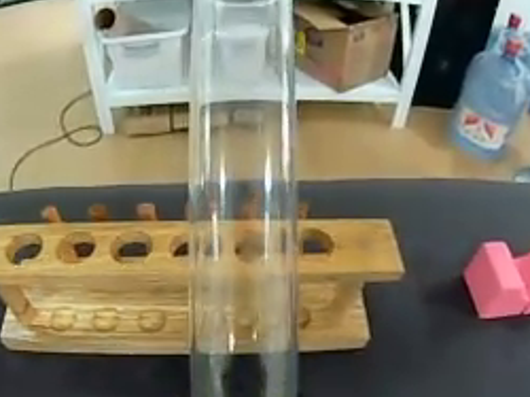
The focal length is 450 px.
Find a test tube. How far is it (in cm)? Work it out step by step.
Location: (240, 179)
Edge pixels: (191, 342), (295, 342)
Size in the image = 295 - 191 = 104 px
Real size: about 2.3 cm
Distance = focal length * real size / size in the image = 450 * 2.3 / 104 = 10.0 cm
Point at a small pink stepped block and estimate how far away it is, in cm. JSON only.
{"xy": [528, 285], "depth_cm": 29.5}
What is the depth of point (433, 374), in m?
0.27
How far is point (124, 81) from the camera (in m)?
1.50
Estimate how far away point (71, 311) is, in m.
0.27
